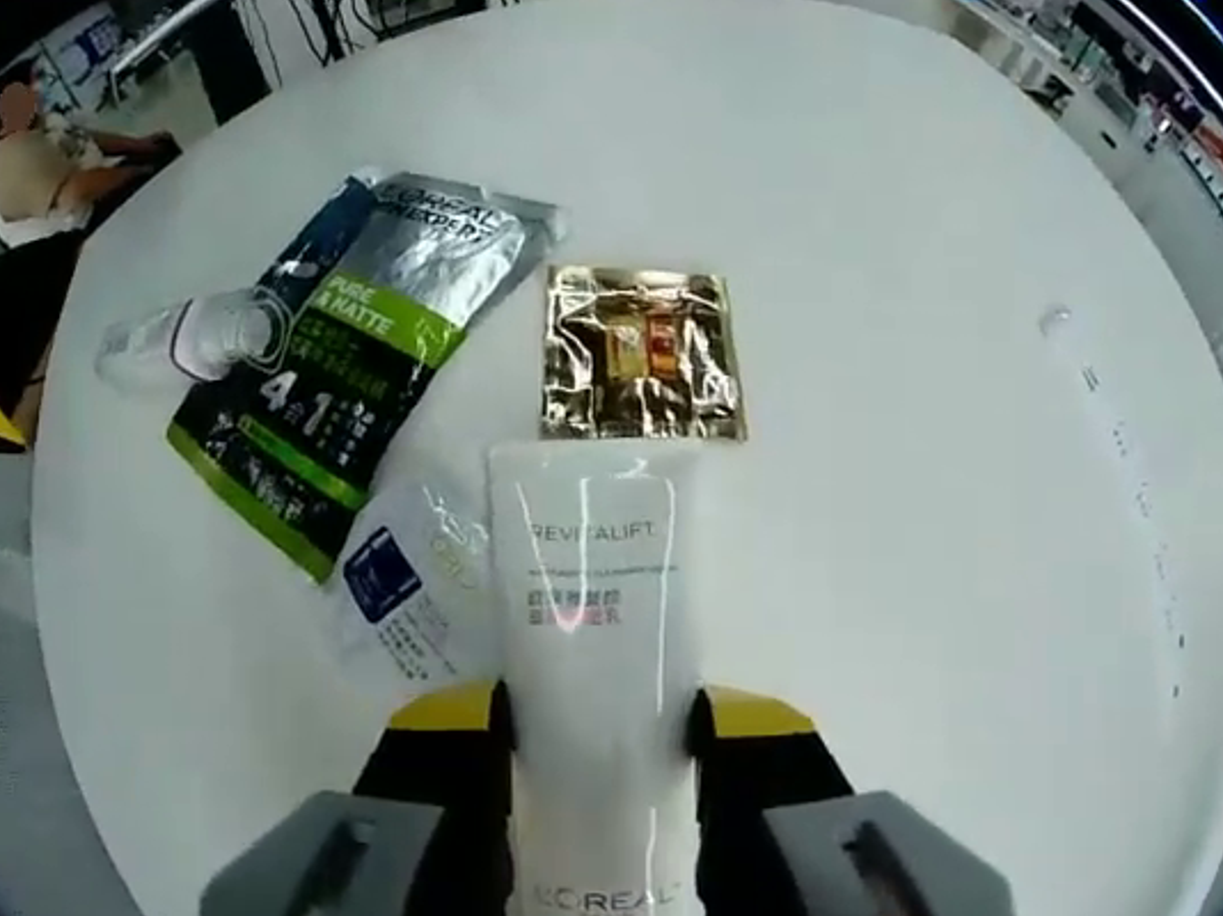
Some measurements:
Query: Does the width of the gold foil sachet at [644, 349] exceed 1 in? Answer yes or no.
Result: yes
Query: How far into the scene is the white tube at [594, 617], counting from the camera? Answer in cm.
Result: Approximately 11.4 cm.
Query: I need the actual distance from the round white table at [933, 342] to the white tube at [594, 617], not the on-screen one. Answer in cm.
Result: It's about 17.0 cm.
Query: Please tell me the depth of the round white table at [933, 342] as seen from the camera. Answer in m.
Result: Depth: 0.160 m.
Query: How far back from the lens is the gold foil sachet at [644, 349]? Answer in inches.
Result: The gold foil sachet at [644, 349] sits about 6.0 in away.
